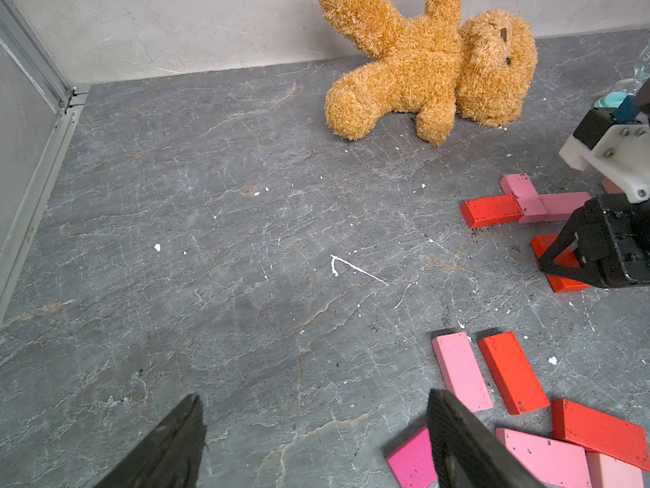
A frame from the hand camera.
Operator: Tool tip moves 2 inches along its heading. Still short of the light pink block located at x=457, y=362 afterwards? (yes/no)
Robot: yes
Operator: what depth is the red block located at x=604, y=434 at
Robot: The camera is 9.2 inches from the red block located at x=604, y=434.
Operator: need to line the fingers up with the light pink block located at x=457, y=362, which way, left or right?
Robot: Looks like right.
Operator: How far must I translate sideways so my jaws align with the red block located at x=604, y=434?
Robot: Looks like 9.0 inches right.
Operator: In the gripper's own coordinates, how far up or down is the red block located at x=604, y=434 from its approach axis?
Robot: Move 5.6 inches down.
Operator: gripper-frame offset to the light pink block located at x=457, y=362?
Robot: In the gripper's frame, the offset from the fingertips to the light pink block located at x=457, y=362 is 4.9 inches right, 4.6 inches down and 5.0 inches forward.
